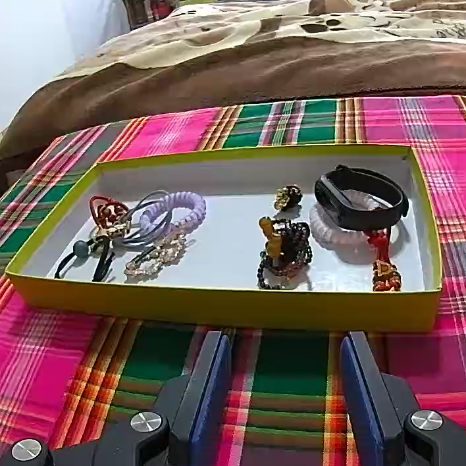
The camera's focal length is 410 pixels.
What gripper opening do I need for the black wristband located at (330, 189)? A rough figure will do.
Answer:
6 cm
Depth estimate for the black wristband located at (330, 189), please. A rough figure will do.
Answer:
26 cm
